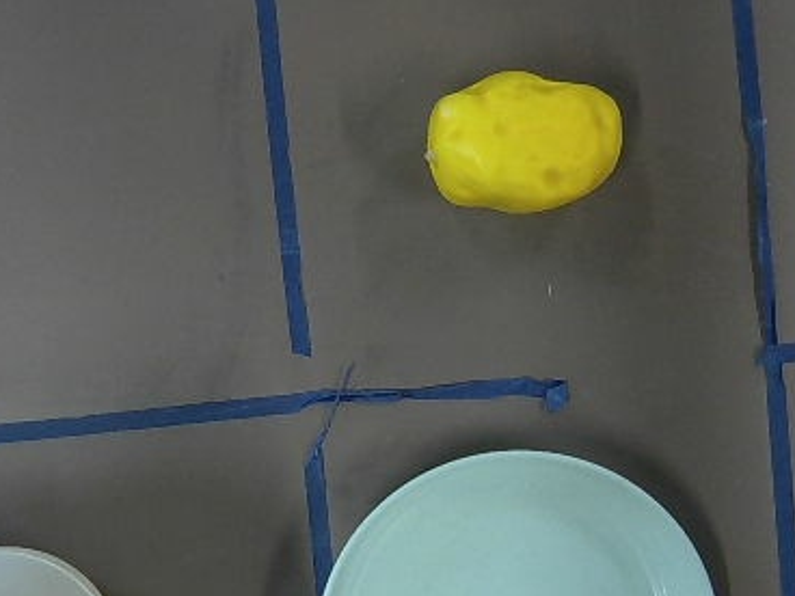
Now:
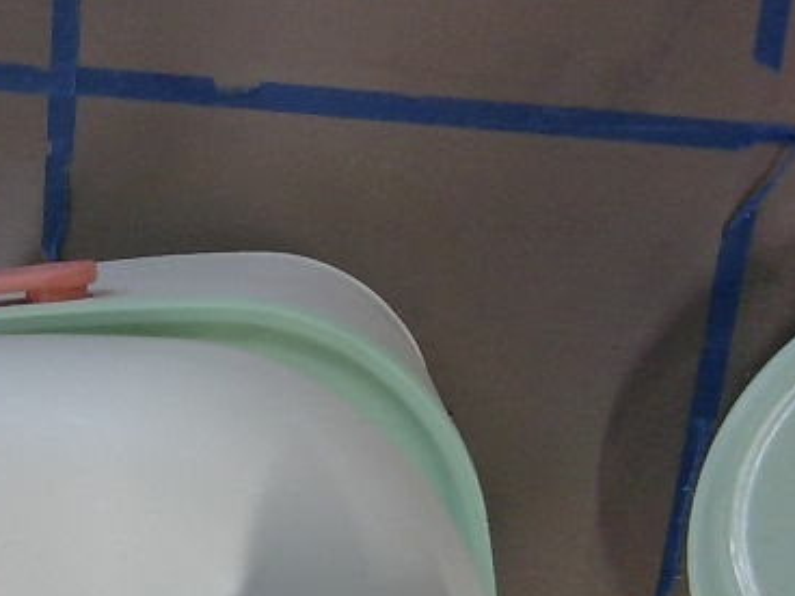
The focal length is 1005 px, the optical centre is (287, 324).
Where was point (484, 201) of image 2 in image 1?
[140, 478]
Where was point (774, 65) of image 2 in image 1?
[307, 353]
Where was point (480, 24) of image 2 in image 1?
[109, 363]
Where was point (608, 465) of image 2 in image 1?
out of view
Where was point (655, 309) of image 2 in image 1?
[273, 528]
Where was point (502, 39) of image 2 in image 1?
[126, 370]
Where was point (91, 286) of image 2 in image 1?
out of view
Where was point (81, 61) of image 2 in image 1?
out of view
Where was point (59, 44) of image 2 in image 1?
out of view
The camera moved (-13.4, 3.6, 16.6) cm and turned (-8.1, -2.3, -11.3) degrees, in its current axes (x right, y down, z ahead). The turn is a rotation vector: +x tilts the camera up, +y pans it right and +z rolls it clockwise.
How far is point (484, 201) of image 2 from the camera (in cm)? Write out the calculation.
Same point in image 1: (140, 478)
Lens distortion: small
Corrected for the turn = (140, 478) rotated by (8.1, 2.3, 11.3) degrees = (169, 308)
Shift in x = 169 - 484 = -315 px
Pixels from centre = 169 - 287 = -118 px
Depth = (focal length * move right - pixels from centre * move ahead) / shift = (1005 * (-13.4) - (-118) * 16.6) / (-315) = (-13467 - (-1958.8)) / (-315) = -11508.2 / (-315) = 36.5 cm
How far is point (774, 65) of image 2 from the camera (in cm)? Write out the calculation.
Same point in image 1: (307, 353)
Lens distortion: small
Corrected for the turn = (307, 353) rotated by (8.1, 2.3, 11.3) degrees = (355, 219)
Shift in x = 355 - 774 = -419 px
Pixels from centre = 355 - 287 = 68 px
Depth = (focal length * move right - pixels from centre * move ahead) / shift = (1005 * (-13.4) - 68 * 16.6) / (-419) = (-13467 - 1128.8) / (-419) = -14595.8 / (-419) = 34.8 cm
